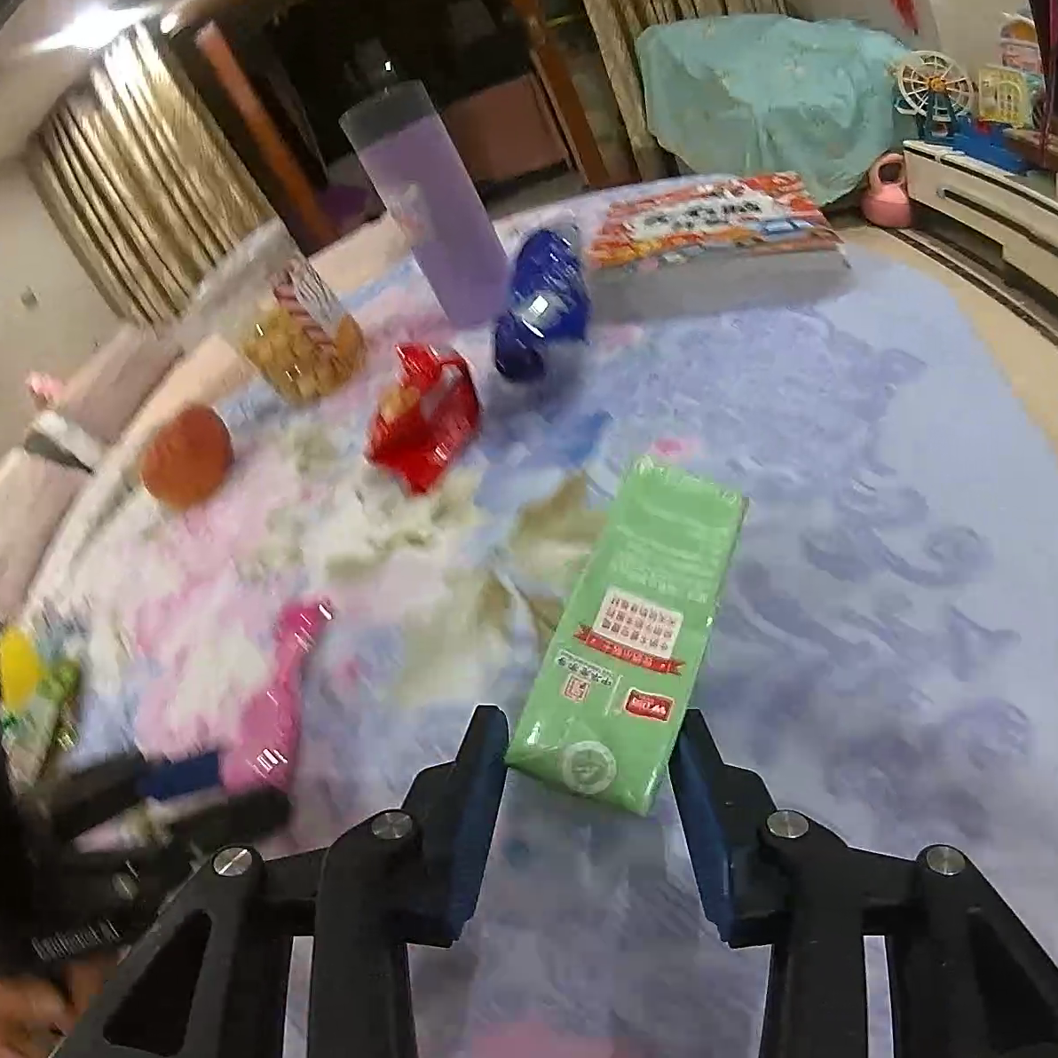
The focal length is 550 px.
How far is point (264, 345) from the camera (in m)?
0.351
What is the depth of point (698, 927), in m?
0.114
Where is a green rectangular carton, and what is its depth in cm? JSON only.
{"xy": [604, 714], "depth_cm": 10.6}
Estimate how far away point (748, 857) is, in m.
0.073
